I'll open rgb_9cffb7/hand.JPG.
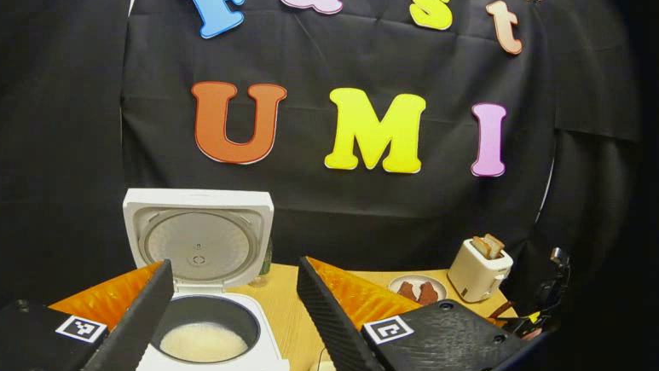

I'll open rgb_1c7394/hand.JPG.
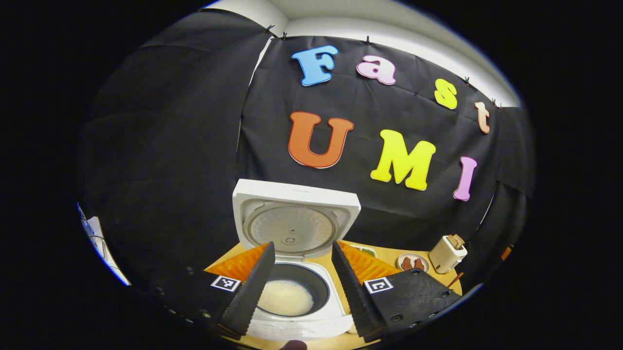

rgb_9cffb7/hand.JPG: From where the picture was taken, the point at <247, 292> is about 0.625 m away.
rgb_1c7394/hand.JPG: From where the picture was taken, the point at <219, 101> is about 0.542 m away.
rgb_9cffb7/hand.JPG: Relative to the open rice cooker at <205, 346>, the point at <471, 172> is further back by 0.477 m.
